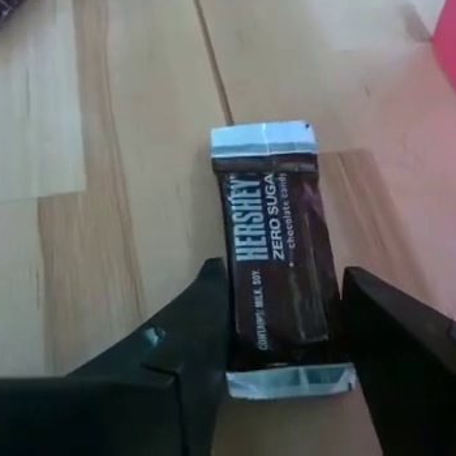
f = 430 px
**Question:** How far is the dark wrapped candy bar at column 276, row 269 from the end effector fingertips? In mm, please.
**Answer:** Roughly 9 mm

